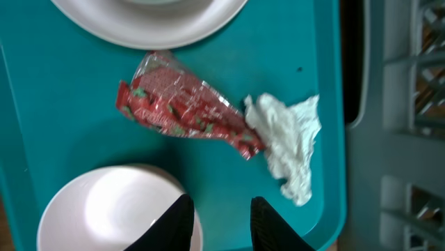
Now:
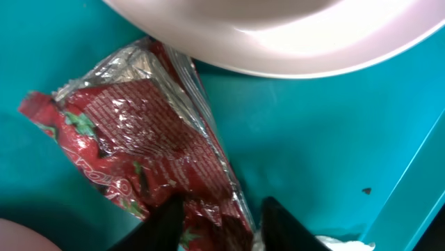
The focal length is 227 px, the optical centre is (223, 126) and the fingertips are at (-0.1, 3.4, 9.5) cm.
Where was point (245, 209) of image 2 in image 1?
[229, 104]
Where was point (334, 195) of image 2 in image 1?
[282, 80]
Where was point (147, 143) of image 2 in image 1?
[169, 90]
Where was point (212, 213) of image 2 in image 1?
[214, 112]
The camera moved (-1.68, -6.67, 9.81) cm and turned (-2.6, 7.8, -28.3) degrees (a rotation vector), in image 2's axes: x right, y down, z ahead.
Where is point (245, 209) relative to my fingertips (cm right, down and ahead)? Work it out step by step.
Same point in image 1: (229, 104)
Lens distortion: small
Without the rotation = (229, 104) rotated by (2.6, -7.8, 28.3) degrees = (212, 92)
Parallax in y = 92 - 209 = -117 px
Pixels from centre = 92 - 126 = -34 px
Depth = (focal length * move down - pixels from centre * move ahead) / parallax = (227 * (-6.67) - (-34) * 9.81) / (-117) = (-1514.09 - (-333.54)) / (-117) = -1180.55 / (-117) = 10.1 cm
Right of the camera = (x - centre x) * depth / focal length = (245 - 223) * 10.1 / 227 = 1.0 cm
Down from the camera = (y - centre y) * depth / focal length = (209 - 126) * 10.1 / 227 = 3.7 cm
Offset = (right, down, depth) - fingertips = (1.0, 3.7, 10.1) - (-0.1, 3.4, 9.5) = (1.1, 0.3, 0.6) cm
Would closing now pinch that exact spot? yes
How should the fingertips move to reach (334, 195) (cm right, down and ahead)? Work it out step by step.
Same point in image 1: (282, 80)
Lens distortion: small
Without the rotation = (282, 80) rotated by (2.6, -7.8, 28.3) degrees = (268, 97)
Parallax in y = 97 - 195 = -98 px
Pixels from centre = 97 - 126 = -29 px
Depth = (focal length * move down - pixels from centre * move ahead) / parallax = (227 * (-6.67) - (-29) * 9.81) / (-98) = (-1514.09 - (-284.49)) / (-98) = -1229.6 / (-98) = 12.5 cm
Right of the camera = (x - centre x) * depth / focal length = (334 - 223) * 12.5 / 227 = 6.1 cm
Down from the camera = (y - centre y) * depth / focal length = (195 - 126) * 12.5 / 227 = 3.8 cm
Offset = (right, down, depth) - fingertips = (6.1, 3.8, 12.5) - (-0.1, 3.4, 9.5) = (6.2, 0.4, 3.0) cm
Would closing now pinch that exact spot? no
